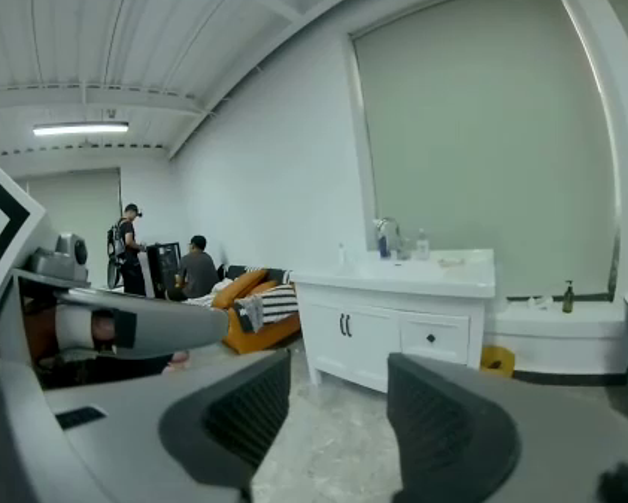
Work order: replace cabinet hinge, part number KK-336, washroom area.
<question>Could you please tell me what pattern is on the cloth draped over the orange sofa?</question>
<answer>Black and white stripes</answer>
<question>Depth reading at the surface at column 146, row 209? Answer in m. Tell me briefly.</question>
<answer>3.61 m or so.</answer>
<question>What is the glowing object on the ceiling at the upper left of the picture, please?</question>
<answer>A ceiling light</answer>
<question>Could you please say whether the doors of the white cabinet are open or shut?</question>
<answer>The cabinet doors are shut.</answer>
<question>Now determine: the surface at column 152, row 93 or the surface at column 322, row 139, which is farther from the camera? Answer in a sentence.</question>
<answer>I'd go with the surface at column 152, row 93.</answer>
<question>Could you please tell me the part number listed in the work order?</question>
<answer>KK-336</answer>
<question>Give me the depth of the surface at column 257, row 299. Answer in m. Tell me briefly.</question>
<answer>1.61 m or so.</answer>
<question>Depth of the vanity @ column 403, row 323 from the viewer? Answer in m. Tell me briefly.</question>
<answer>Estimated at 0.89 m.</answer>
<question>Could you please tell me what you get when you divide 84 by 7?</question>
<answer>Dividing 84 by 7 gives 12.</answer>
